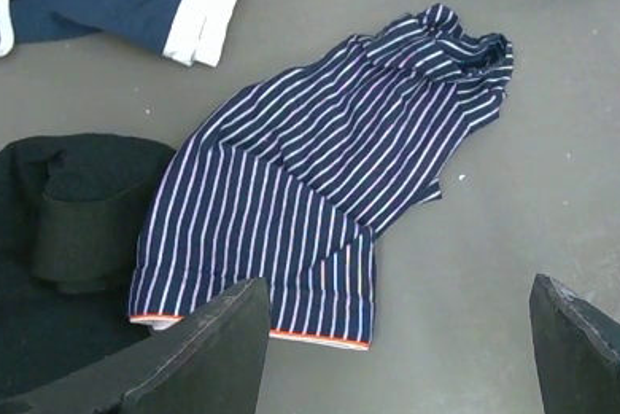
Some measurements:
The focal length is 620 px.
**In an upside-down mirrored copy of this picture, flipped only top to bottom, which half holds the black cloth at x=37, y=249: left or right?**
left

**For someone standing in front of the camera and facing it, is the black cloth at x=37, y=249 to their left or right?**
right

